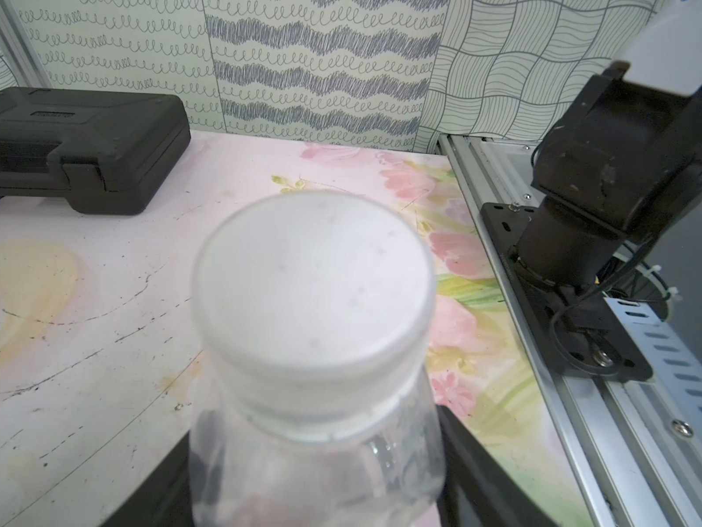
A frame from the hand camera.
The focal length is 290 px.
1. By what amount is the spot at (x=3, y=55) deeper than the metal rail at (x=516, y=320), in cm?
about 16.9 centimetres
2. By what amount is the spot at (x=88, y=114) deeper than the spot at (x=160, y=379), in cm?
about 12.0 centimetres
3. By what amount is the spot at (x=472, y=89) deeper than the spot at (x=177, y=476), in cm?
about 42.0 centimetres
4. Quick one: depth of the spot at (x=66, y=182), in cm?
about 26.3 centimetres
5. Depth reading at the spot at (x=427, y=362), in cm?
about 22.9 centimetres
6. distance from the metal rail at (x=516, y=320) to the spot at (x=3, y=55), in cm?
about 82.6 centimetres
